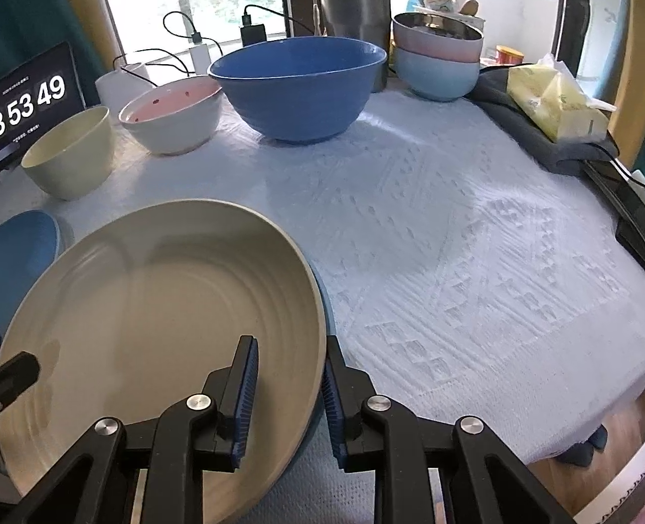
i need the depth for the spot at pixel 317,222 Approximately 21.7 cm
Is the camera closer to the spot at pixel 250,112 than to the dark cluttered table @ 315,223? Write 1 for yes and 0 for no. I don't see a dark cluttered table.
Say the depth of the spot at pixel 412,114. Approximately 32.3 cm
Can you see the steel canister? Write 1 for yes and 0 for no. 1
